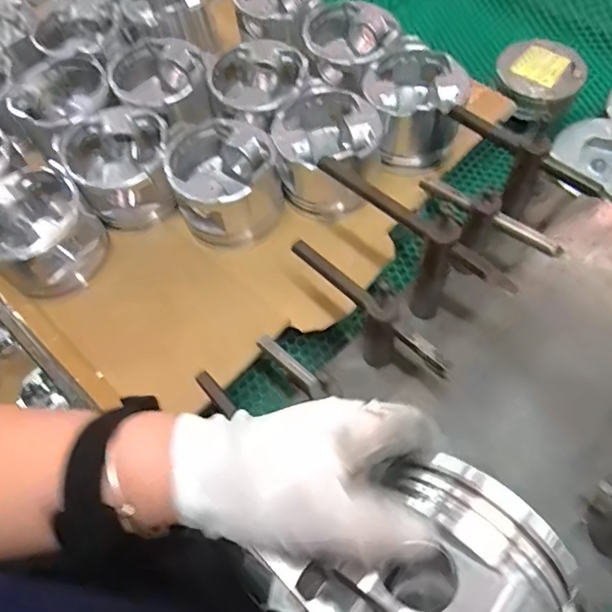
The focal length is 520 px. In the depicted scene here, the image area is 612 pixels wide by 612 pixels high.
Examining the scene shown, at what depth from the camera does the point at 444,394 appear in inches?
15.63

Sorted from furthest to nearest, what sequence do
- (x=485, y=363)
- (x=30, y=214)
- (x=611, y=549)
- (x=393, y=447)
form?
(x=30, y=214) → (x=485, y=363) → (x=611, y=549) → (x=393, y=447)

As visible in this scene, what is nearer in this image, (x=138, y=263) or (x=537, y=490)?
(x=537, y=490)

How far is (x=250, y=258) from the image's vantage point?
19.98 inches

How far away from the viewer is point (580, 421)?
38.1 centimetres

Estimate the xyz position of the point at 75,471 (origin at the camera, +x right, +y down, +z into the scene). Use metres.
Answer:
(-0.113, 0.081, 0.255)

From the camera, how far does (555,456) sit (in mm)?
368

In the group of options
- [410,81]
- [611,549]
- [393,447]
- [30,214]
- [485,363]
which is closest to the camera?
[393,447]

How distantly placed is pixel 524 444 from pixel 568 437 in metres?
0.03

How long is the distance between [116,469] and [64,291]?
288mm

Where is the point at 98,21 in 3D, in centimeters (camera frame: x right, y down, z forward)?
(-24.7, -33.8, 61.6)

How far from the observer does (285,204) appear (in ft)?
1.73

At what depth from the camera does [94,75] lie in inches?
21.71

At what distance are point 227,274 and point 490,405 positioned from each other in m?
0.27

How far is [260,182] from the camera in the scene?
1.649ft

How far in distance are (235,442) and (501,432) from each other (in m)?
0.22

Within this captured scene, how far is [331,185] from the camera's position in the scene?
0.50 m

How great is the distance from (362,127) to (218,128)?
0.454 feet

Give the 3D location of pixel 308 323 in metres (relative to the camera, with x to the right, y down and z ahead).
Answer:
(0.002, 0.016, 0.470)

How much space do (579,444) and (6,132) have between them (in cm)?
60.9

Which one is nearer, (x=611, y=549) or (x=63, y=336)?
(x=611, y=549)

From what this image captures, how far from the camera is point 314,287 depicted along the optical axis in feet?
1.56

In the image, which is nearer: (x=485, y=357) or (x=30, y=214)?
(x=485, y=357)
